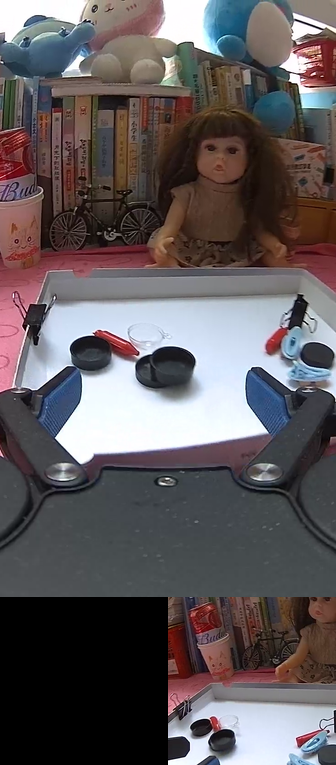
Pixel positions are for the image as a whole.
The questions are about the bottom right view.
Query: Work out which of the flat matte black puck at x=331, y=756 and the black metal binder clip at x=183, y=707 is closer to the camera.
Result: flat matte black puck
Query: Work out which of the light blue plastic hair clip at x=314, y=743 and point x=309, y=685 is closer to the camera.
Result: light blue plastic hair clip at x=314, y=743
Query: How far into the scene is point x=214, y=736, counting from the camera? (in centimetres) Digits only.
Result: 30.8
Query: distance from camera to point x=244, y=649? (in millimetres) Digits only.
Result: 602
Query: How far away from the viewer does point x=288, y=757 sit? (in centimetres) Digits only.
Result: 26.6
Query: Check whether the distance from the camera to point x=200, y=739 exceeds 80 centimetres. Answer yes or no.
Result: No.
